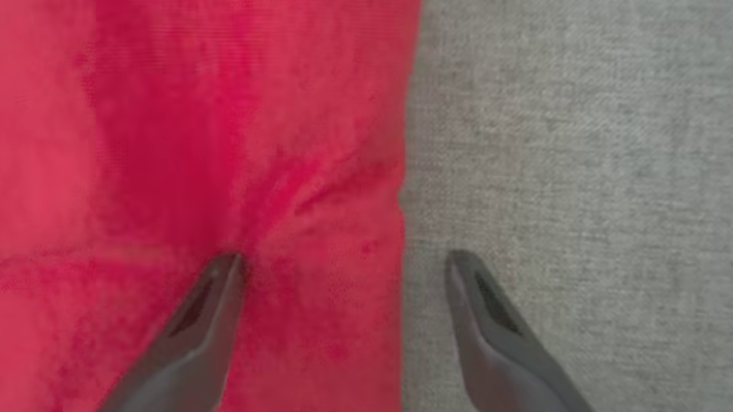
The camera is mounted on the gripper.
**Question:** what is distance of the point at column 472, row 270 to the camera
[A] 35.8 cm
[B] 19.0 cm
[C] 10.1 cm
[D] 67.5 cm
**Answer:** C

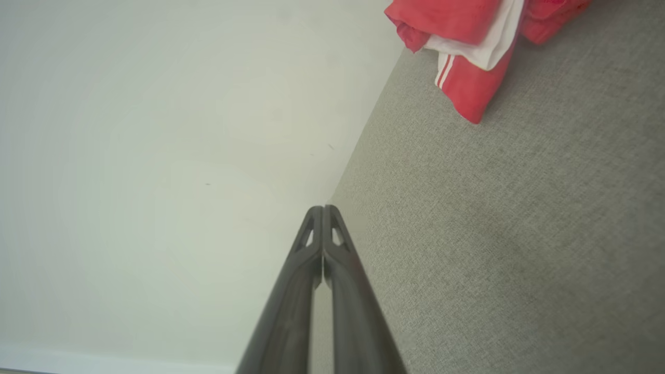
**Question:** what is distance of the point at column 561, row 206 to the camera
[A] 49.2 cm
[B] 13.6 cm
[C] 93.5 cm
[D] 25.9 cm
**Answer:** B

